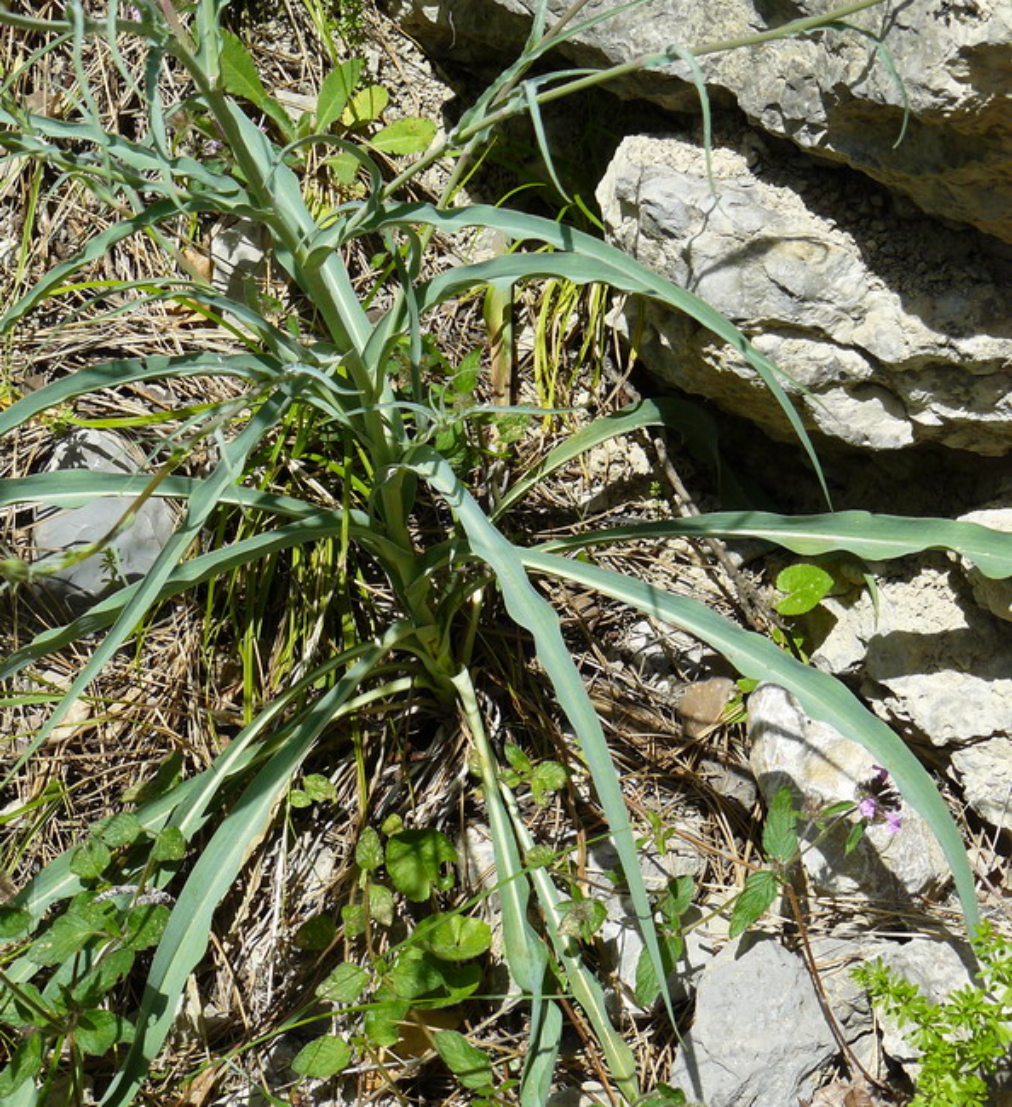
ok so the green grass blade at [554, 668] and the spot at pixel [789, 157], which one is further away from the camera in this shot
The spot at pixel [789, 157]
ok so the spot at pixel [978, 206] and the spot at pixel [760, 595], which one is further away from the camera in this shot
The spot at pixel [760, 595]
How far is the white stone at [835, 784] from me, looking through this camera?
722 mm
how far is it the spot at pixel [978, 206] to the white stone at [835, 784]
239 mm
